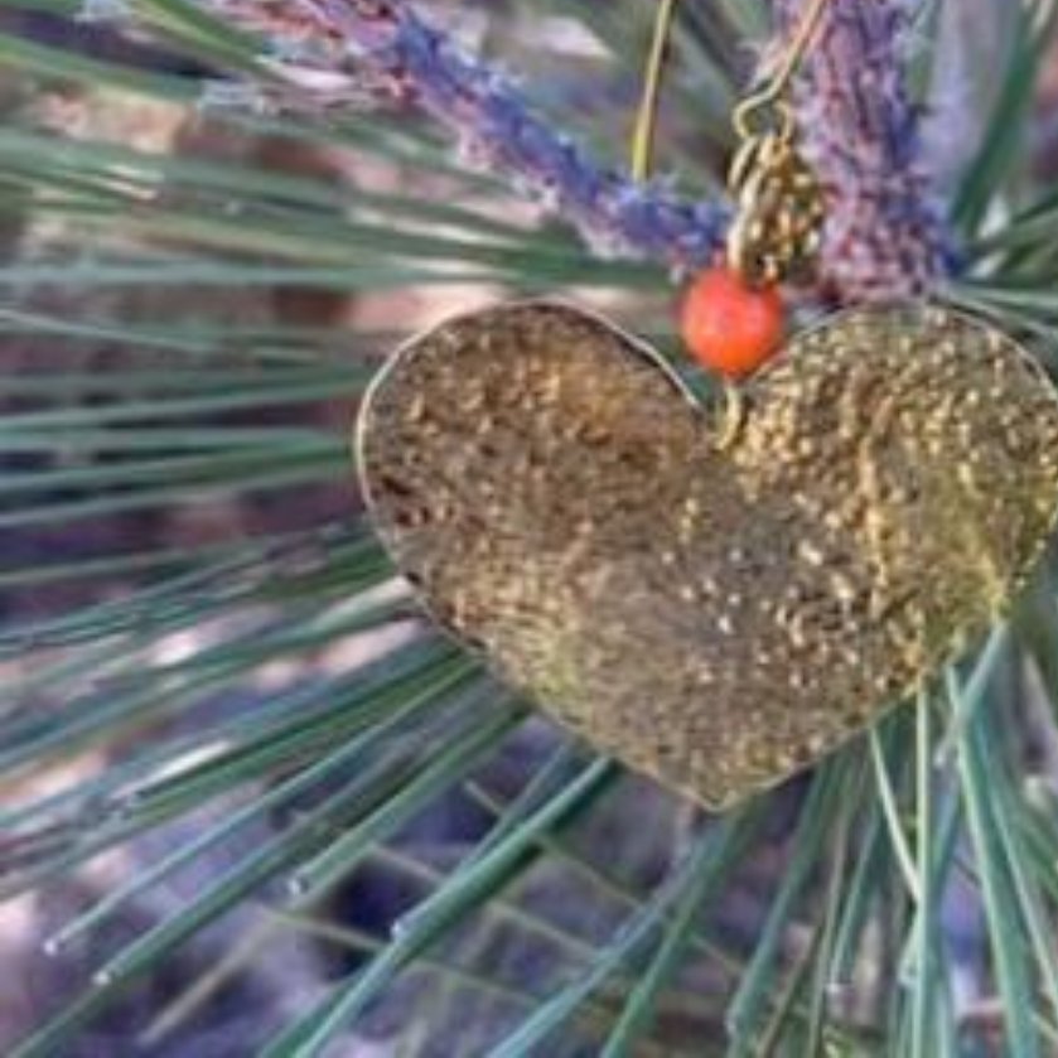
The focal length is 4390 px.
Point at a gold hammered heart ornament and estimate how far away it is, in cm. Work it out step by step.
Pixel: (709, 527)
Edges: (376, 521), (1053, 521)
Size in the image = 1053 - 376 = 677 px
Real size ≈ 3.9 cm
Distance from the camera = focal length × real size / size in the image = 4390 × 3.9 / 677 = 25.3 cm
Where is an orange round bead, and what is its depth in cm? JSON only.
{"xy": [729, 323], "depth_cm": 26.0}
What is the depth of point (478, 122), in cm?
25.6
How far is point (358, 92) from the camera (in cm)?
24.8
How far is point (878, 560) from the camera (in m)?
0.252
